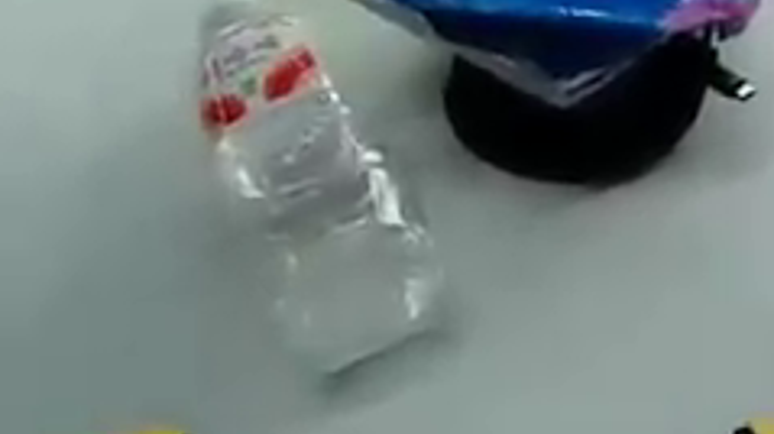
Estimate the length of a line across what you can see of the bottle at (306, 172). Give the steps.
Physical size ≈ 4.6 cm
Edges: (233, 203), (370, 146)
Size in the image = sqrt((370 - 233)^2 + (203 - 146)^2) = 148 px
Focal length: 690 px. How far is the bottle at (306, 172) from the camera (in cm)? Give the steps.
Depth = focal length * physical size / size in the image = 690 * 4.6 / 148 = 21.4 cm
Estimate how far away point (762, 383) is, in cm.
17.9
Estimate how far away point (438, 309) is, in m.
0.212
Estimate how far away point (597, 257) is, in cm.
22.0
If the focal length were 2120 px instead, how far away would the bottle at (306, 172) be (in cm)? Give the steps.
Depth = focal length * physical size / size in the image = 2120 * 4.6 / 148 = 65.9 cm
